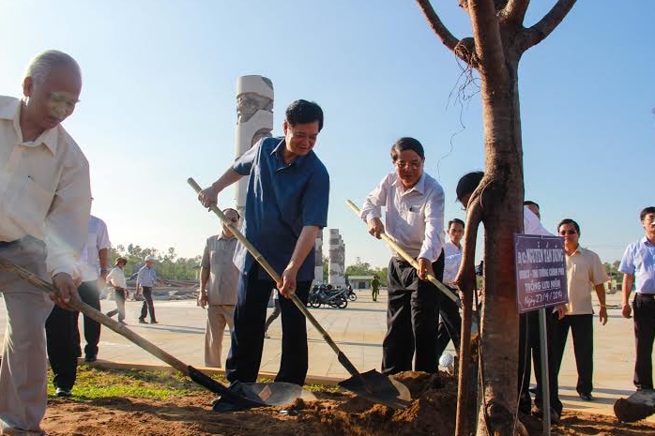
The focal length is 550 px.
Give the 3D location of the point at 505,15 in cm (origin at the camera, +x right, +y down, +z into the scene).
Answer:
(63, -72, 195)

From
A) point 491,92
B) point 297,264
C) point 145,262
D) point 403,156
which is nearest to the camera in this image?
point 491,92

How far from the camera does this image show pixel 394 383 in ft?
11.1

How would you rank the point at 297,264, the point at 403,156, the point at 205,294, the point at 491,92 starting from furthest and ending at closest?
the point at 205,294 > the point at 403,156 > the point at 297,264 > the point at 491,92

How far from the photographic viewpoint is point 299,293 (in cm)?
360

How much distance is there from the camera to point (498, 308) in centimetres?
181

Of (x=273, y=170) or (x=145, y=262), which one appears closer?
(x=273, y=170)

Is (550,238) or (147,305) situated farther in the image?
(147,305)

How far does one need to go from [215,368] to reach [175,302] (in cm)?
2265

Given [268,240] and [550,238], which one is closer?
[550,238]

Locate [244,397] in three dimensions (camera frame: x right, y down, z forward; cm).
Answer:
(-46, 99, 302)

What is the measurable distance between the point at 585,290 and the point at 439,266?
5.96ft

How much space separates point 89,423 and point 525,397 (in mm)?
2702

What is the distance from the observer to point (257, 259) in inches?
132

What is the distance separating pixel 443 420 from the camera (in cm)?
299

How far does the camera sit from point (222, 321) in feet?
18.6

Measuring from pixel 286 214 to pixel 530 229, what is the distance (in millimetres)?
1533

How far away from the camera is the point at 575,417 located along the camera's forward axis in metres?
3.62

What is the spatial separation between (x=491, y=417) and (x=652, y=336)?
383 centimetres

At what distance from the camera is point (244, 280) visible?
11.8 feet

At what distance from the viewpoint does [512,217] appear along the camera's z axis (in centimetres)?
182

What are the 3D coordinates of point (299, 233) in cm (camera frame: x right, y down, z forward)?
(-18, 10, 361)

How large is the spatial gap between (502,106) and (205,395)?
10.4ft
